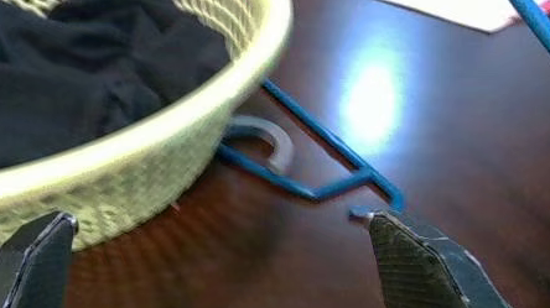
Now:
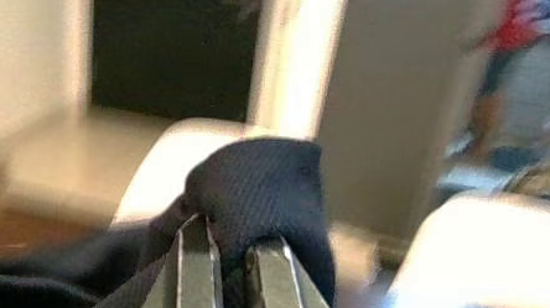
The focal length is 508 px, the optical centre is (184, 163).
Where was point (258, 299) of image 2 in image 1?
on the gripper
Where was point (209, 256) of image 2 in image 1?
on the gripper
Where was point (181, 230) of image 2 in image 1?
on the gripper
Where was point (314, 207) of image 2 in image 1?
on the gripper
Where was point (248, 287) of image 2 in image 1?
on the gripper
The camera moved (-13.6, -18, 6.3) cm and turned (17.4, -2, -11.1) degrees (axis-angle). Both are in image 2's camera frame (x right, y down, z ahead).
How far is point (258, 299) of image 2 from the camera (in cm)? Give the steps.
Same point in image 1: it moves with the camera, so can't triangulate
Estimated depth ≈ 7.7 cm
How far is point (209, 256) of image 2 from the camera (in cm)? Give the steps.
Same point in image 1: it moves with the camera, so can't triangulate
Estimated depth ≈ 8.5 cm
